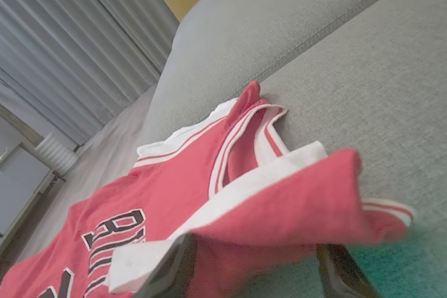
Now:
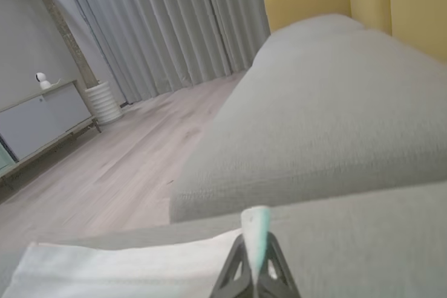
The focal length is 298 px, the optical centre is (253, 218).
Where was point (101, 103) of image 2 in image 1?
[55, 155]
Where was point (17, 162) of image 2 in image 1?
[2, 237]
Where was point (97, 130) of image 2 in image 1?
[61, 180]
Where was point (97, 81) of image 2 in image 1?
[41, 137]
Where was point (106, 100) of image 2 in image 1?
[57, 150]
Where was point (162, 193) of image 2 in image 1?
hidden
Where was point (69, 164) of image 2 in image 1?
[50, 219]
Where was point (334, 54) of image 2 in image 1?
[231, 7]
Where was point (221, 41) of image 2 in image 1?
[140, 50]
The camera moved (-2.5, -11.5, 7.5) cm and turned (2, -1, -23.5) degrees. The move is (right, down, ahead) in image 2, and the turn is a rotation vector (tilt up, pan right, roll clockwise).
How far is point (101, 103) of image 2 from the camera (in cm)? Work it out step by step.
In image 1: (55, 155)
Lens distortion: small
Corrected for the turn = (55, 155) rotated by (-2, 1, 23.5) degrees = (103, 95)
Parallax in y = 95 − 103 = -8 px, too small to triangulate
Depth by eye ≈ 291.2 cm
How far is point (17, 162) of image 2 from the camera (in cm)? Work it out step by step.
In image 1: (2, 237)
Lens distortion: too large to triangulate
Depth by eye ≈ 201.0 cm
